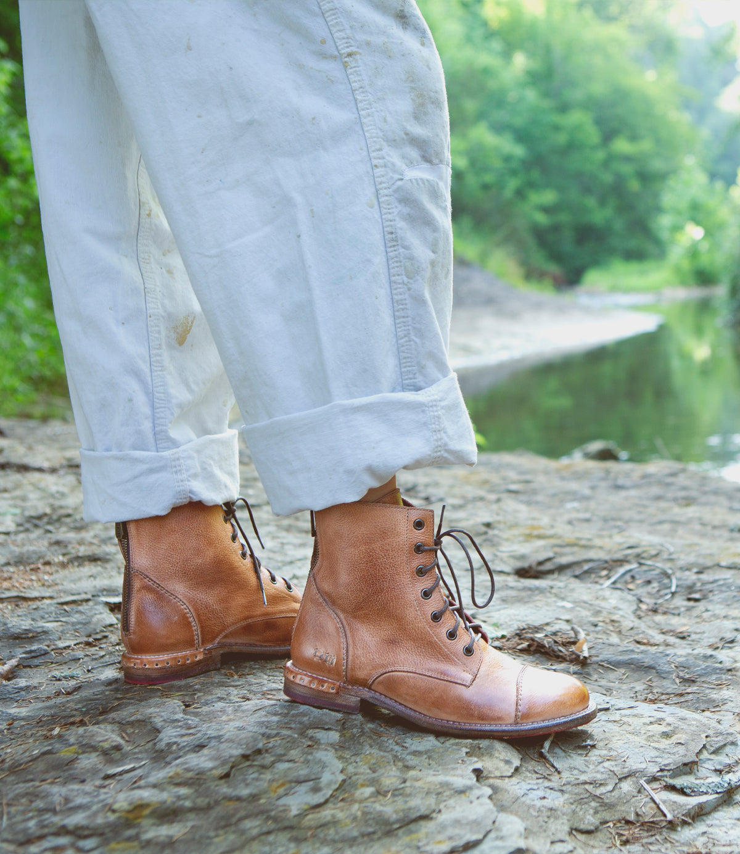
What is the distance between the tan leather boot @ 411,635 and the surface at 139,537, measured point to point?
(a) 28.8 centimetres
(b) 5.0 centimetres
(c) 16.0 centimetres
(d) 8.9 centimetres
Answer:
a
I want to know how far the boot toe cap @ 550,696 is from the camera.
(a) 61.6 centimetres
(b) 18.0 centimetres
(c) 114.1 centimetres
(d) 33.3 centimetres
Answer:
c
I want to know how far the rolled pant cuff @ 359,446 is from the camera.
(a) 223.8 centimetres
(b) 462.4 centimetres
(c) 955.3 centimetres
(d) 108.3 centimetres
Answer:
d
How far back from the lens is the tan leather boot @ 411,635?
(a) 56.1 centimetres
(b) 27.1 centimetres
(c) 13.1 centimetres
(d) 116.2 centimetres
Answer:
d
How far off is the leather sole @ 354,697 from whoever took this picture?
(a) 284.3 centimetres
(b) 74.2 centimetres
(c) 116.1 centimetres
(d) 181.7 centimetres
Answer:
c
